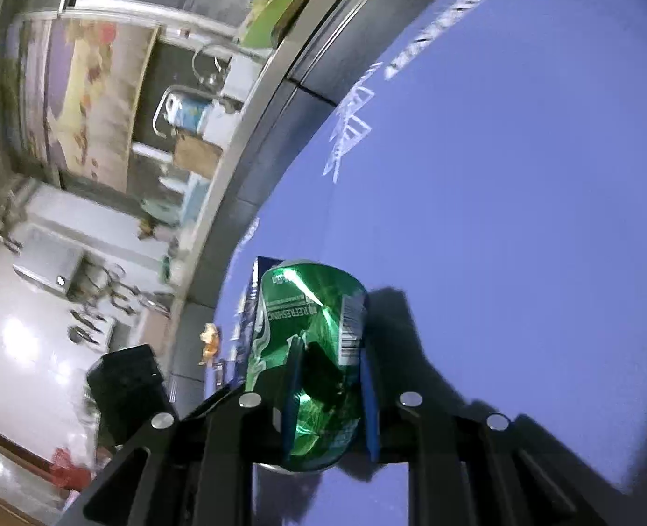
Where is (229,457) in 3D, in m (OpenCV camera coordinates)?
(-0.022, 0.044, 0.052)

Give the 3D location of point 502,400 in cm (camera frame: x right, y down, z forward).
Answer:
(6.6, 5.0, 8.1)

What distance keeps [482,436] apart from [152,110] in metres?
1.599

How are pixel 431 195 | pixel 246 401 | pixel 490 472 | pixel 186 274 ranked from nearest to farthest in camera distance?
pixel 490 472 → pixel 246 401 → pixel 431 195 → pixel 186 274

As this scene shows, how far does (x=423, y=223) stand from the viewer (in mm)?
151

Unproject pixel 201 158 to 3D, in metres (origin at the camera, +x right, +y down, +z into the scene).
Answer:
(-0.587, -0.505, 1.225)

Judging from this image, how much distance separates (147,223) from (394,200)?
190.4 centimetres

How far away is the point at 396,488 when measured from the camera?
0.348ft

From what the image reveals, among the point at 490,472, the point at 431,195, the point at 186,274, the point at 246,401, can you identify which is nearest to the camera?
the point at 490,472

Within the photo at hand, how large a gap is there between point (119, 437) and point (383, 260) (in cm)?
24.2

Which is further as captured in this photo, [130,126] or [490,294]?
[130,126]

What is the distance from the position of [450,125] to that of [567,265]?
11.3cm

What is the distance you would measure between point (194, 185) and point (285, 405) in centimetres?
145.8

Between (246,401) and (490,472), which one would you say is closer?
(490,472)

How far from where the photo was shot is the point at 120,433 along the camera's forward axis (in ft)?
0.499

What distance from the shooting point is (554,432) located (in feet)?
0.189

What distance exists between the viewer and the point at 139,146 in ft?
4.073

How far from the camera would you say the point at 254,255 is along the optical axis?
538 mm

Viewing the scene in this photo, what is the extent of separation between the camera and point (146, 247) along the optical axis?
1.684 m

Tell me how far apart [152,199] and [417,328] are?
1.853m

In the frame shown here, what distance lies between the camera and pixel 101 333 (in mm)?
1324

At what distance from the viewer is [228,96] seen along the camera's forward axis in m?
0.895

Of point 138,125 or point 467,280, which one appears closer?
point 467,280
